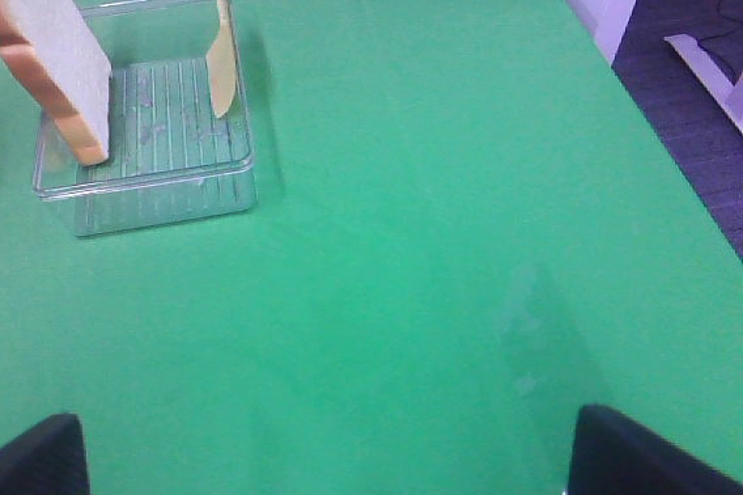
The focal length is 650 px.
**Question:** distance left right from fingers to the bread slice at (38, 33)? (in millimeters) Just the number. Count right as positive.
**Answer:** -163

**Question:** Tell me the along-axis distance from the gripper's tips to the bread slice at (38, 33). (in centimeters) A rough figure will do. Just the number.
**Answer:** 32

